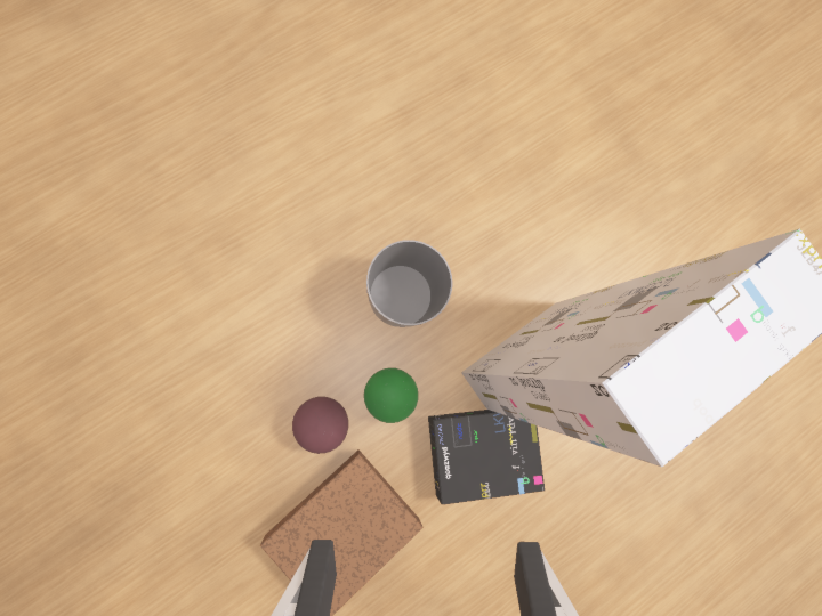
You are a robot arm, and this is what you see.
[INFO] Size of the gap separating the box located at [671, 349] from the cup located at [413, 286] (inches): 2 in
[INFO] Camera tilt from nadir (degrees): 9 degrees
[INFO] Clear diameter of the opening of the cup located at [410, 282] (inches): 2 in
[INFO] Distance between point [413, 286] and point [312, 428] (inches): 5 in
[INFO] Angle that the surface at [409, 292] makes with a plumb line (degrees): 90 degrees
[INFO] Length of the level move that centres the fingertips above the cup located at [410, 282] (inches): 4 in
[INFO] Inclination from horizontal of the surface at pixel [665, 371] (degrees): 0 degrees
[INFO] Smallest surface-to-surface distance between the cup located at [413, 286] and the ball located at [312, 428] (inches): 3 in
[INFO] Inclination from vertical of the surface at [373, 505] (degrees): 90 degrees
